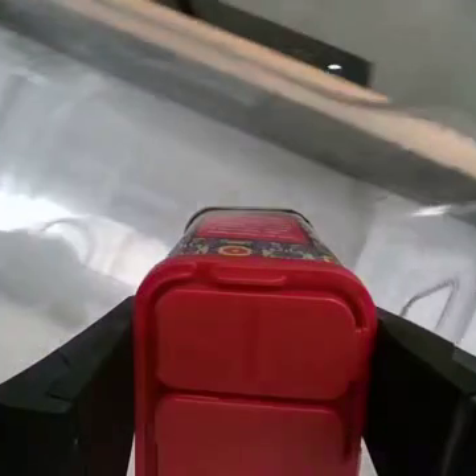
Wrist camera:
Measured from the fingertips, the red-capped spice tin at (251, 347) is 3.0 cm away.
